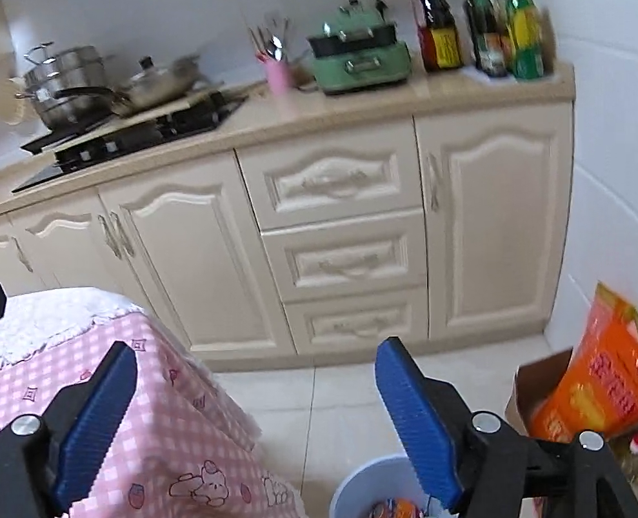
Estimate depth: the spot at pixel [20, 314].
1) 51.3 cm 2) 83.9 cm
1
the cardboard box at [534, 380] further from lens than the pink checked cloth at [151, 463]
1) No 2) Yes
2
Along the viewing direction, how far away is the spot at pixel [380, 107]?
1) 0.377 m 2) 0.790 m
2
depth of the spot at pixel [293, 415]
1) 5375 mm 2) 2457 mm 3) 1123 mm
3
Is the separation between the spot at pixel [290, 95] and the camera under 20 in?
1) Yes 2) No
2
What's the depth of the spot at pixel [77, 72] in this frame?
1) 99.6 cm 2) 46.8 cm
1
